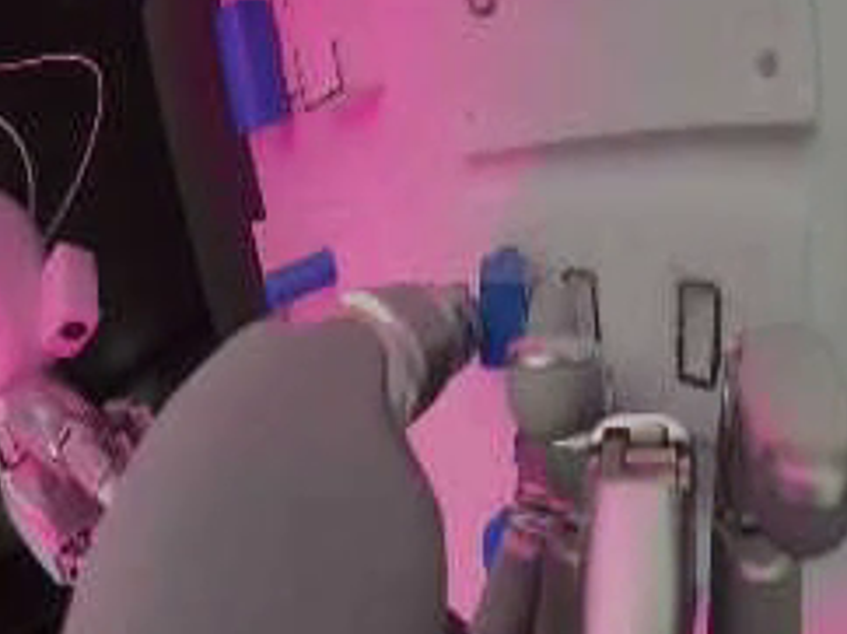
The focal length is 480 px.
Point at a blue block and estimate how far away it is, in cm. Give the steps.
Position in the image: (250, 57)
Endpoints: (238, 0), (264, 127)
Size in pixels = √((264 - 238)² + (127 - 0)²) = 130 px
Actual size ≈ 5.9 cm
Depth = focal length × actual size / size in pixels = 480 × 5.9 / 130 = 21.8 cm
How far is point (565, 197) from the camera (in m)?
0.134
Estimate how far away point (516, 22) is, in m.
0.120
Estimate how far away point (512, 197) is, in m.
0.150
